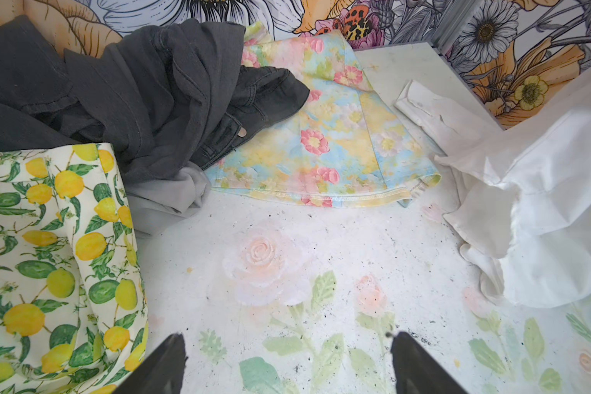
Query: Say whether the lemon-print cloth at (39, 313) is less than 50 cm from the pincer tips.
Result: yes
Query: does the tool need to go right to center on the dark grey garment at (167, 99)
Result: no
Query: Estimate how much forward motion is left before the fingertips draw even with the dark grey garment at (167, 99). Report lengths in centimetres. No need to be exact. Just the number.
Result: 33
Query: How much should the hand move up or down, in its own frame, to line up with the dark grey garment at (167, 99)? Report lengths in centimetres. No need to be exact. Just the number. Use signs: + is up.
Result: 5
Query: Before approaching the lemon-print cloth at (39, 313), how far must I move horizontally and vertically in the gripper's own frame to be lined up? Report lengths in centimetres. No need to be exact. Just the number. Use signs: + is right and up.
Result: [-20, -8]
